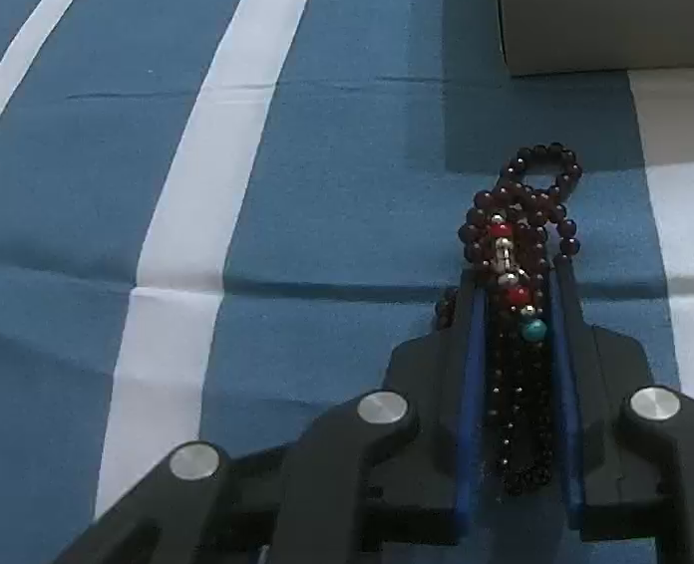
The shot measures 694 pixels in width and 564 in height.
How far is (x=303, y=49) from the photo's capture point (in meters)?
0.18

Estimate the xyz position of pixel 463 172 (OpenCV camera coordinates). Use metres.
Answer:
(0.029, -0.027, 0.147)

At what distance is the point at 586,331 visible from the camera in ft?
0.31

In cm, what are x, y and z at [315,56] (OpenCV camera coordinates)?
(-1.2, -6.9, 18.2)

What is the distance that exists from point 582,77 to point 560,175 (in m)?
0.04

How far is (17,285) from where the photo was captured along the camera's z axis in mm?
173

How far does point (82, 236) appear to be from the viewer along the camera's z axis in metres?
0.17

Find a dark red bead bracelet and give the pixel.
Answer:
(520, 278)

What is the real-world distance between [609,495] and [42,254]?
16.9 centimetres

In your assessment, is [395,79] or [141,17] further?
[141,17]

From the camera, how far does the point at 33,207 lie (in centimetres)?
18.7

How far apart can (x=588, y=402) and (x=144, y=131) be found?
160 mm

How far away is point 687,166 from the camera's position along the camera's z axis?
0.13 m

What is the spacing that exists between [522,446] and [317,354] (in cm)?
4.9

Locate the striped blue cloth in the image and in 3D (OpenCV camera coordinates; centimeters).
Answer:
(341, 49), at (-0.3, -7.1, 18.0)

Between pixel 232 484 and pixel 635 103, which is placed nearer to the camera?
pixel 232 484

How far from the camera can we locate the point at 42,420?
0.490 ft

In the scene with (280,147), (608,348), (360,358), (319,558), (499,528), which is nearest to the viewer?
(319,558)

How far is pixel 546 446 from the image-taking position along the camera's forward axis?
108 mm
